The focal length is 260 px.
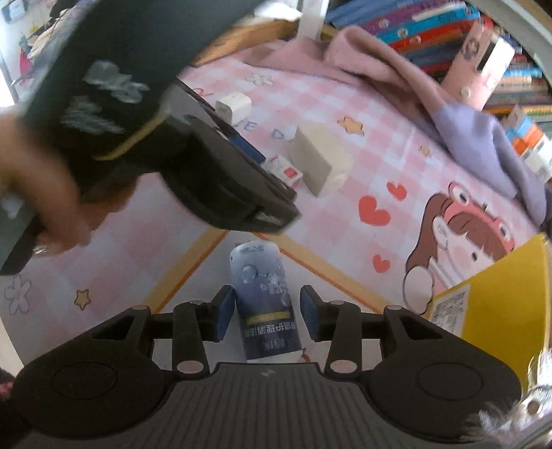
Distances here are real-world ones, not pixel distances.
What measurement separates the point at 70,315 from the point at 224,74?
1.116 ft

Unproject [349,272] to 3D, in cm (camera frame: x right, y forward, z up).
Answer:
(5.7, 19.5, -3.7)

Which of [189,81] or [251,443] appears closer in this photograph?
[251,443]

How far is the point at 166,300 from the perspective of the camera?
16.2 cm

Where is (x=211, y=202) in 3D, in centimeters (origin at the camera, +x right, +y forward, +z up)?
(-2.1, 8.5, 0.7)

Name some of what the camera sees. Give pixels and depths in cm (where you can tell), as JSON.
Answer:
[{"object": "yellow box", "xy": [502, 294]}, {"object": "tube", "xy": [261, 276], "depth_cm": 13.2}]

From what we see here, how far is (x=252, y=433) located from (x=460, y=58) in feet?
1.65

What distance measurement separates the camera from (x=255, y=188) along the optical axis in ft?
0.32

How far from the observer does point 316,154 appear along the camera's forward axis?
20.3cm

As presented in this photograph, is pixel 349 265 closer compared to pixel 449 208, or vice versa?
pixel 349 265

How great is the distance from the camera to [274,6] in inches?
10.25

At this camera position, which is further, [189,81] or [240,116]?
[189,81]

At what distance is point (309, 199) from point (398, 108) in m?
0.25

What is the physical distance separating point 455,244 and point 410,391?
245mm

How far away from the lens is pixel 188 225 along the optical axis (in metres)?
0.19

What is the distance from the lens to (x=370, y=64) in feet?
1.01

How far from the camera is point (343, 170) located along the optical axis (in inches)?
8.03

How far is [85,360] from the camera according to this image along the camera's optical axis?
4.7cm
